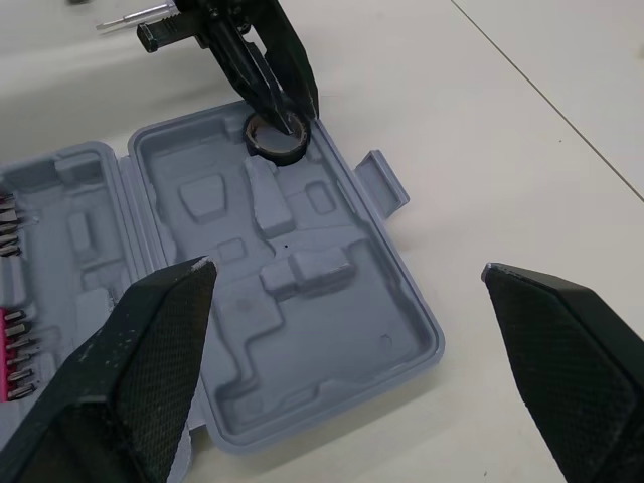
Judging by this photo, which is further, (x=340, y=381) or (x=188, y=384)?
(x=340, y=381)

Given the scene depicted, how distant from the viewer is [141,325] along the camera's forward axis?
6.4 centimetres

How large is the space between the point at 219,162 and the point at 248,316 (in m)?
0.10

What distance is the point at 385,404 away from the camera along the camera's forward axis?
0.20 m

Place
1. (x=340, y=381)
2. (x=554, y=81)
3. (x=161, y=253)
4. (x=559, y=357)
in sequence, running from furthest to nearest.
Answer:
(x=554, y=81)
(x=161, y=253)
(x=340, y=381)
(x=559, y=357)

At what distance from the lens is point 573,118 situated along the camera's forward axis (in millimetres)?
300

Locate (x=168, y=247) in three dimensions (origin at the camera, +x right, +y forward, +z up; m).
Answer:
(-0.082, 0.211, -0.001)

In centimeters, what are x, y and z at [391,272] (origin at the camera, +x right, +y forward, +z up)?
(3.8, 21.4, -1.4)

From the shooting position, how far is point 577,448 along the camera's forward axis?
0.07 m

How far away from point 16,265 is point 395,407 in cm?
21.0

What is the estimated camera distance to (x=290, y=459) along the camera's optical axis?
0.19 metres

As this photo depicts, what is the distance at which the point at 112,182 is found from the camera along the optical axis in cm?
22.5

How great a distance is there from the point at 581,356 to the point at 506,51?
34.2 centimetres

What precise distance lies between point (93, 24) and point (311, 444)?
356mm

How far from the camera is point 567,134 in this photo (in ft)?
0.96

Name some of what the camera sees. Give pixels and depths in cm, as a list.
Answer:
- tape roll [272, 148]: 25.1 cm

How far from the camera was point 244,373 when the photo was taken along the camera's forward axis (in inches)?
7.59

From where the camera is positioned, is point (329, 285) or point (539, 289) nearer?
point (539, 289)
